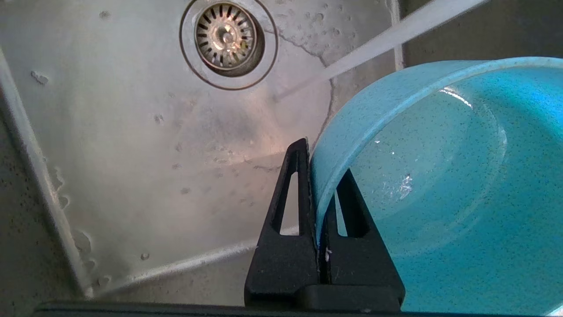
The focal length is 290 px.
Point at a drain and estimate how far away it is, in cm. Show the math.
Pixel: (227, 37)
Edges: (180, 44), (277, 44)
Size in pixels = 277 - 180 = 97 px
True size ≈ 12.3 cm
Distance from the camera = focal length * true size / size in pixels = 290 * 12.3 / 97 = 36.8 cm
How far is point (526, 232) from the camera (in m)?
0.129
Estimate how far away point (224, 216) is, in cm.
39.7
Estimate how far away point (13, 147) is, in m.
0.297
